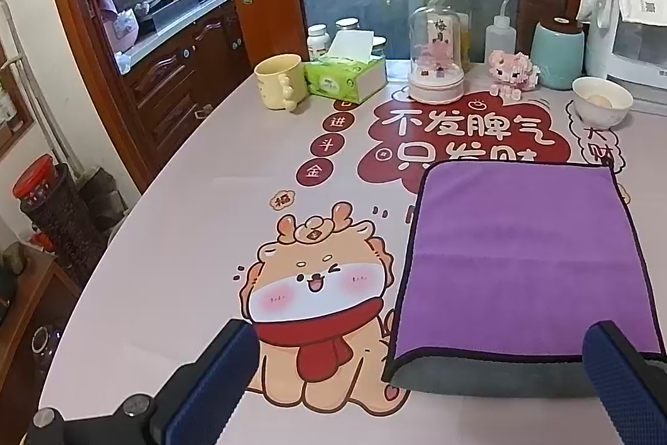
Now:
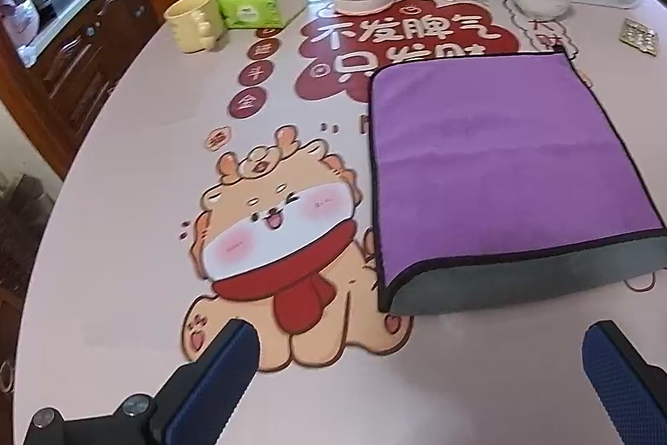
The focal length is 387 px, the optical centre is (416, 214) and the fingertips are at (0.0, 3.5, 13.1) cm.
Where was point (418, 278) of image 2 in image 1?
[419, 360]
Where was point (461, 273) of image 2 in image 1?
[459, 363]
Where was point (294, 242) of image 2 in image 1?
[327, 307]
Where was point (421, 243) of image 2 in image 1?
[430, 331]
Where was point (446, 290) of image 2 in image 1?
[443, 374]
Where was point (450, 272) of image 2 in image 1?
[449, 361]
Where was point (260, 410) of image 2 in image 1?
[264, 435]
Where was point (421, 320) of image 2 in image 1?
[416, 395]
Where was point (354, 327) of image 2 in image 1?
[359, 387]
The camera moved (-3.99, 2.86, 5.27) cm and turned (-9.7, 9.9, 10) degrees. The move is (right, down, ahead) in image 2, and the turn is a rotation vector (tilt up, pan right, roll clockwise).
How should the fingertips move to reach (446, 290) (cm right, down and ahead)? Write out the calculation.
In image 1: (443, 374)
Lens distortion: small
Without the rotation = (443, 374) rotated by (9.7, -9.9, -10) degrees = (397, 301)
Shift in x = 397 − 446 = -49 px
Pixels from centre = 397 − 416 = -19 px
Depth = (focal length × move right − pixels from centre × move ahead) / shift = (387 × (-3.99) − (-19) × 5.27) / (-49) = (-1544.13 − (-100.13)) / (-49) = -1444 / (-49) = 29.5 cm
Right of the camera = (x − centre x) × depth / focal length = (446 − 416) × 29.5 / 387 = 2.3 cm
Down from the camera = (y − centre y) × depth / focal length = (290 − 214) × 29.5 / 387 = 5.8 cm
Offset = (right, down, depth) − fingertips = (2.3, 5.8, 29.5) − (0.0, 3.5, 13.1) = (2.3, 2.3, 16.4) cm
If I closed now, would that point be between the fingertips? no
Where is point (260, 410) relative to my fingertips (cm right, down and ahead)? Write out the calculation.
In image 1: (264, 435)
Lens distortion: too large to triangulate
Estimated depth ≈ 26.0 cm
Right of the camera ≈ -12.3 cm
Down from the camera ≈ 15.5 cm
Offset = (right, down, depth) − fingertips = (-12.3, 15.5, 26.0) − (0.0, 3.5, 13.1) = (-12.3, 12.0, 12.9) cm
If I closed now, would that point be between the fingertips? no
